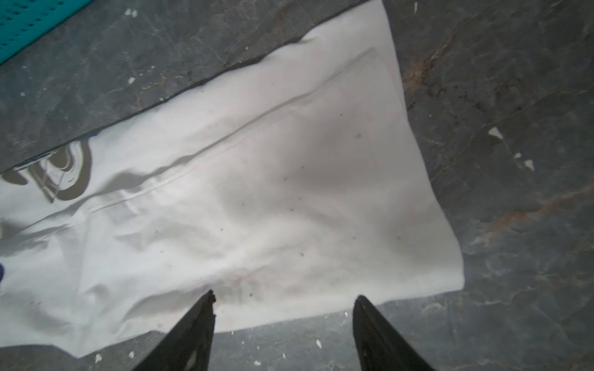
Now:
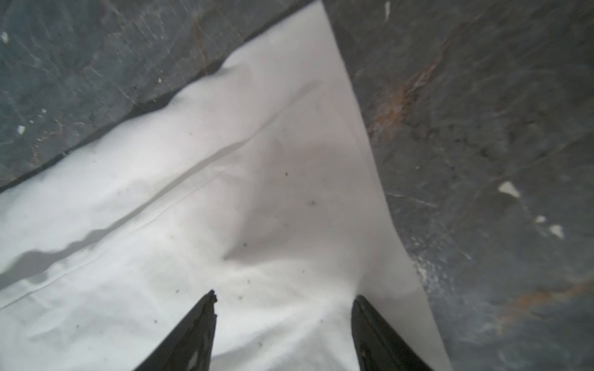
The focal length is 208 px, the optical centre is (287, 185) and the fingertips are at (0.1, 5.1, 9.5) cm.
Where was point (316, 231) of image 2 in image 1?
[357, 159]
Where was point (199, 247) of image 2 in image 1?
[266, 169]
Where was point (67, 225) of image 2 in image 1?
[160, 152]
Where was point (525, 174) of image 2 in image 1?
[507, 122]
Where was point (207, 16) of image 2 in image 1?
[289, 6]
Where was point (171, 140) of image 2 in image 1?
[256, 88]
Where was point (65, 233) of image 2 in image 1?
[157, 159]
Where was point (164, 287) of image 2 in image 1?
[233, 201]
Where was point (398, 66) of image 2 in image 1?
[420, 44]
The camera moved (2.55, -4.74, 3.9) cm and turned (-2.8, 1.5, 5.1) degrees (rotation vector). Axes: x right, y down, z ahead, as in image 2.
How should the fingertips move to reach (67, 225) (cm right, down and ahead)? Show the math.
Match in image 1: (160, 152)
Lens distortion: small
Without the rotation = (160, 152) rotated by (2.8, -1.5, -5.1) degrees = (148, 153)
Disparity in x = 148 - 67 = 81 px
Pixels from centre = 148 - 287 = -139 px
Depth = (focal length * move right - pixels from centre * move ahead) / disparity = (208 * 2.55 - (-139) * 3.9) / 81 = (530.4 - (-542.1)) / 81 = 1072.5 / 81 = 13.2 cm
Right of the camera = (x - centre x) * depth / focal length = (67 - 287) * 13.2 / 208 = -14.0 cm
Down from the camera = (y - centre y) * depth / focal length = (225 - 185) * 13.2 / 208 = 2.5 cm
Offset = (right, down, depth) - fingertips = (-14.0, 2.5, 13.2) - (0.1, 5.1, 9.5) = (-14.1, -2.6, 3.7) cm
Would the fingertips close on that exact spot? no
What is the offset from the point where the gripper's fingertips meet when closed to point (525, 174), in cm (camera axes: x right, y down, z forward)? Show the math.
Match in image 1: (507, 122)
Lens distortion: small
Without the rotation = (507, 122) rotated by (2.8, -1.5, -5.1) degrees = (493, 94)
Disparity in y = 94 - 174 = -80 px
Pixels from centre = 94 - 185 = -91 px
Depth = (focal length * move down - pixels from centre * move ahead) / disparity = (208 * (-4.74) - (-91) * 3.9) / (-80) = (-985.92 - (-354.9)) / (-80) = -631.02 / (-80) = 7.9 cm
Right of the camera = (x - centre x) * depth / focal length = (525 - 287) * 7.9 / 208 = 9.0 cm
Down from the camera = (y - centre y) * depth / focal length = (174 - 185) * 7.9 / 208 = -0.4 cm
Offset = (right, down, depth) - fingertips = (9.0, -0.4, 7.9) - (0.1, 5.1, 9.5) = (8.9, -5.5, -1.6) cm
Would the fingertips close on that exact spot? no
